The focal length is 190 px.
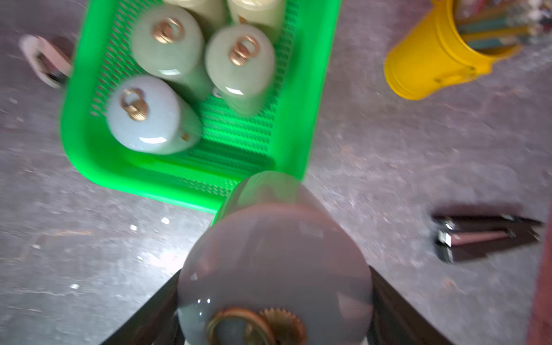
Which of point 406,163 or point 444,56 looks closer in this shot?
point 444,56

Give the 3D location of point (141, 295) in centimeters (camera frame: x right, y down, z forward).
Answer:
(-20.0, 18.0, 29.5)

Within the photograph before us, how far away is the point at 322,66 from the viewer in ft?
0.712

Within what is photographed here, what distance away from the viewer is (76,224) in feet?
0.974

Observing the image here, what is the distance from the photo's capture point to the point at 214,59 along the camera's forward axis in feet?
0.734

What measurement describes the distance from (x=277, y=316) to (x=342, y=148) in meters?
0.279

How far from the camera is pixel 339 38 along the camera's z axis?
317 millimetres

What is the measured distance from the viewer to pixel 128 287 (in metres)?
0.295

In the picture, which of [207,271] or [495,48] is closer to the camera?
[207,271]

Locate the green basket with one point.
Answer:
(83, 149)

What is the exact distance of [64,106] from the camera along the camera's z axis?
0.690 ft

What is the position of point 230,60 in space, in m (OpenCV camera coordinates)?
(-0.047, -0.115, 0.219)

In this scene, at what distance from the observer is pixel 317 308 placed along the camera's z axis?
0.241 ft

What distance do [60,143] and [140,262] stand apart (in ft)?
0.705

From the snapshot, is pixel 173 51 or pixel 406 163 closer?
pixel 173 51

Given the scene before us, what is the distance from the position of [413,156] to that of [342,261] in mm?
320

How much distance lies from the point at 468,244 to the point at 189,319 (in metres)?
0.391

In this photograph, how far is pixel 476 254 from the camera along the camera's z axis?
0.287 metres
